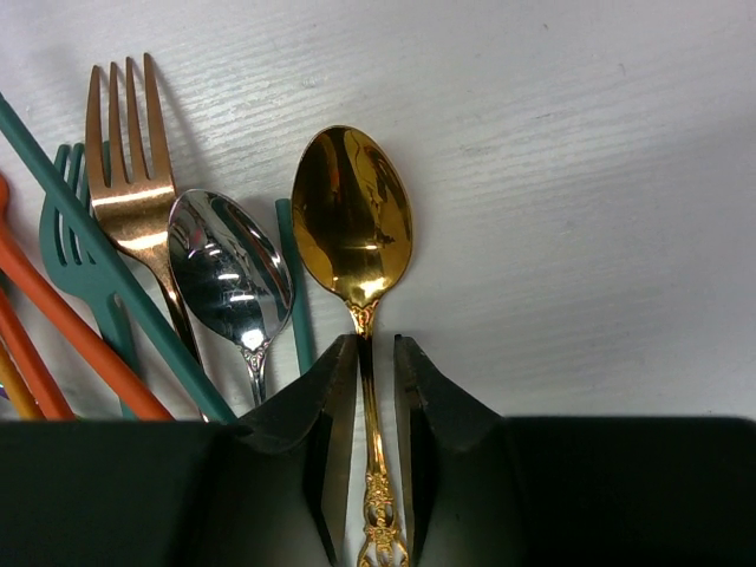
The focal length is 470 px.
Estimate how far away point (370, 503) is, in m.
0.160
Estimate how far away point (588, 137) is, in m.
0.133
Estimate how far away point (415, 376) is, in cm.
10.4
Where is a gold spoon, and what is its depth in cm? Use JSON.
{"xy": [350, 206], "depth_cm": 12.5}
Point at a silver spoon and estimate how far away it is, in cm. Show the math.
Location: (232, 277)
Edge pixels: (196, 316), (282, 257)
Apparent size = √((282 − 196)² + (316 − 257)²) = 104 px
Real size ≈ 3.0 cm
Depth = focal length × real size ÷ apparent size = 470 × 3.0 ÷ 104 = 13.6 cm
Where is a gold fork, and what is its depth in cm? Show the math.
Location: (132, 207)
Edge pixels: (97, 218), (170, 208)
Apparent size = √((170 − 97)² + (218 − 208)²) = 74 px
Real size ≈ 2.2 cm
Depth = focal length × real size ÷ apparent size = 470 × 2.2 ÷ 74 = 14.0 cm
